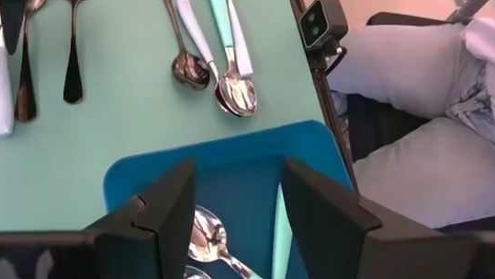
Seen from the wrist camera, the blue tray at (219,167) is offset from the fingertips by 0.4 centimetres left.
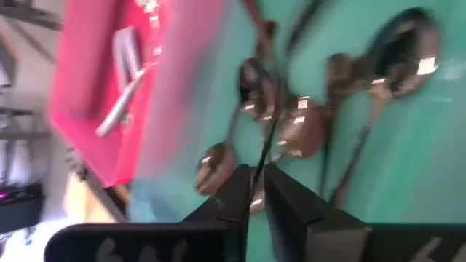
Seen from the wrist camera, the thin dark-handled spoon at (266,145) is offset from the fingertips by 1.7 centimetres right.
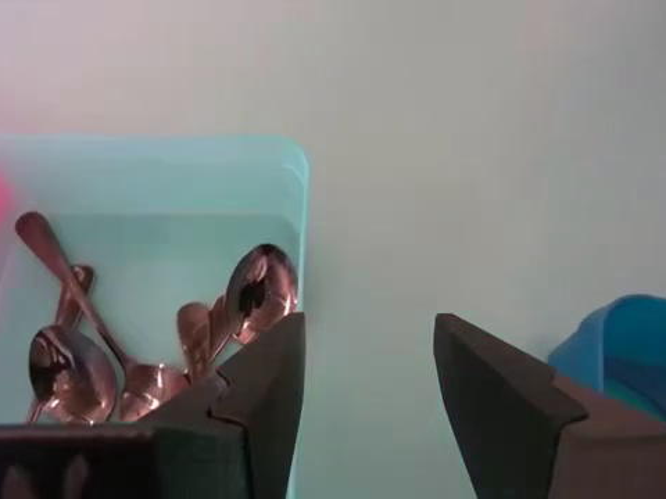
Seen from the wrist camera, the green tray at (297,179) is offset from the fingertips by 2.8 centimetres left.
